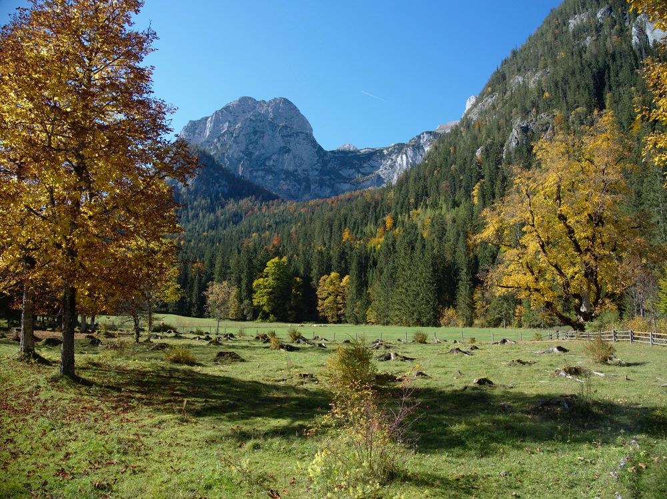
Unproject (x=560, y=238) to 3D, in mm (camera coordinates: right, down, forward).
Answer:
(11546, -576, 18656)

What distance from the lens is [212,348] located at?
28.8m

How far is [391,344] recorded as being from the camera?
3353 centimetres

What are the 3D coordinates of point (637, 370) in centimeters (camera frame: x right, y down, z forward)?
(1284, 510, 1551)

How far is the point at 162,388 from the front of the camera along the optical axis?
1381cm

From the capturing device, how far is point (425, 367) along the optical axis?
792 inches

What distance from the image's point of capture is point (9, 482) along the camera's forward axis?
247 inches

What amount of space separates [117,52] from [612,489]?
57.7ft

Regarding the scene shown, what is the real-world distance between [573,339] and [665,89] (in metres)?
27.1

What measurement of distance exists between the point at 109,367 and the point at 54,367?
212cm

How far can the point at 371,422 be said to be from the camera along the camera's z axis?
7.25 metres

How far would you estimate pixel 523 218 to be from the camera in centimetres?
1912

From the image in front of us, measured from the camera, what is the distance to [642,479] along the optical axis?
642 cm

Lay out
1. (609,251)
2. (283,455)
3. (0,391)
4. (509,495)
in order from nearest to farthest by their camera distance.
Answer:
1. (509,495)
2. (283,455)
3. (0,391)
4. (609,251)

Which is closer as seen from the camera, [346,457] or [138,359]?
[346,457]

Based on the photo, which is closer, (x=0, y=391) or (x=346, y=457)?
(x=346, y=457)

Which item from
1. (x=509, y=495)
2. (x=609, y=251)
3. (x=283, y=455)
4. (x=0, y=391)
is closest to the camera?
(x=509, y=495)

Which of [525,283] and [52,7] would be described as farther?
[525,283]

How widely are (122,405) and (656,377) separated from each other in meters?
19.0

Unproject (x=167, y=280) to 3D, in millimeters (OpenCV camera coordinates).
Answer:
(-14115, 2670, 31250)

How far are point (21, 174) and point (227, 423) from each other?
31.3 feet

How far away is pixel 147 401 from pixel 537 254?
64.0 ft

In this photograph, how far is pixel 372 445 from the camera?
7.21m
